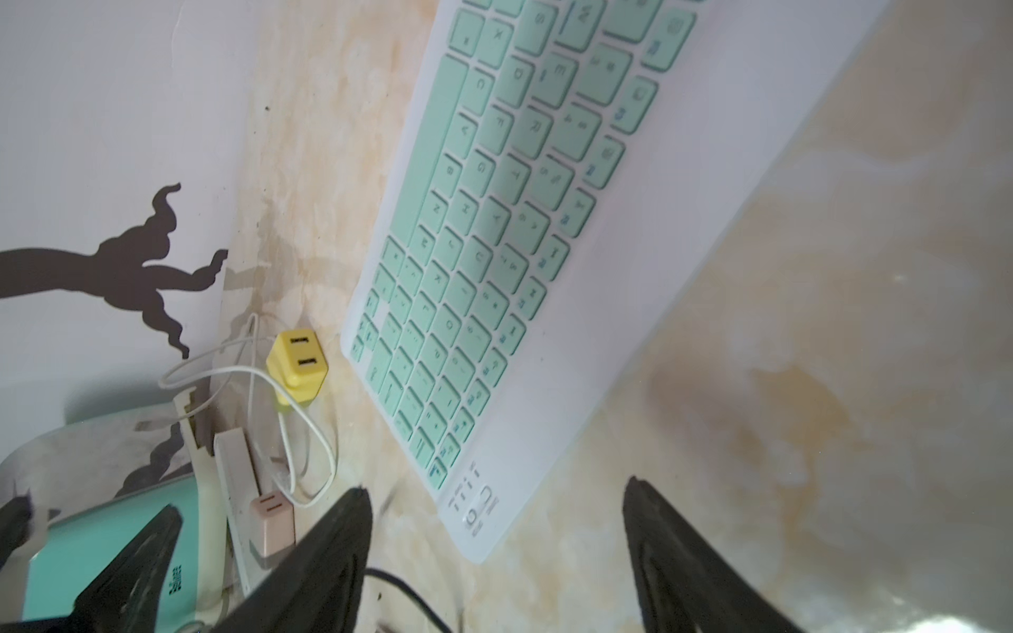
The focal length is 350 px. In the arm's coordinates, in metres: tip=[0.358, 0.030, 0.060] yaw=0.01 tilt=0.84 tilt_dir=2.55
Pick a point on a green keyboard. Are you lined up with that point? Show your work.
Green keyboard: at (543, 88)
Going straight down, the gripper lands at: (583, 450)
Error right in the image ≈ -0.016 m
Error up in the image ≈ 0.125 m
Image right, in the arm's axes = (cos(yaw), sin(yaw)) = (cos(0.01), sin(0.01)) = (1.000, 0.010)
Image up, in the arm's axes = (-sin(yaw), cos(yaw)) = (-0.010, 1.000)
Move = error right × image right + error up × image up = -0.016 × (1.000, 0.010) + 0.125 × (-0.010, 1.000) = (-0.017, 0.125) m
Goal = tip + move = (0.358, 0.030) + (-0.017, 0.125) = (0.341, 0.155) m
Distance to move = √((-0.017)² + 0.125²) = 0.126 m
Lined up (within 0.02 m)? 0.126 ≥ 0.02, so no
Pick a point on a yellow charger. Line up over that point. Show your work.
Yellow charger: at (297, 363)
Going straight down, the gripper lands at: (583, 450)
Error right in the image ≈ -0.216 m
Error up in the image ≈ 0.004 m
Image right, in the arm's axes = (cos(yaw), sin(yaw)) = (cos(0.01), sin(0.01)) = (1.000, 0.010)
Image up, in the arm's axes = (-sin(yaw), cos(yaw)) = (-0.010, 1.000)
Move = error right × image right + error up × image up = -0.216 × (1.000, 0.010) + 0.004 × (-0.010, 1.000) = (-0.216, 0.002) m
Goal = tip + move = (0.358, 0.030) + (-0.216, 0.002) = (0.142, 0.032) m
Distance to move = √((-0.216)² + 0.002²) = 0.216 m
Lined up already (within 0.02 m)? 0.216 ≥ 0.02, so no
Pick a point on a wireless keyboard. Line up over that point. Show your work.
Wireless keyboard: at (599, 126)
Going straight down, the gripper lands at: (583, 450)
Error right in the image ≈ 0.006 m
Error up in the image ≈ 0.107 m
Image right, in the arm's axes = (cos(yaw), sin(yaw)) = (cos(0.01), sin(0.01)) = (1.000, 0.010)
Image up, in the arm's axes = (-sin(yaw), cos(yaw)) = (-0.010, 1.000)
Move = error right × image right + error up × image up = 0.006 × (1.000, 0.010) + 0.107 × (-0.010, 1.000) = (0.005, 0.107) m
Goal = tip + move = (0.358, 0.030) + (0.005, 0.107) = (0.363, 0.137) m
Distance to move = √(0.005² + 0.107²) = 0.107 m
Lined up already (within 0.02 m)? 0.107 ≥ 0.02, so no
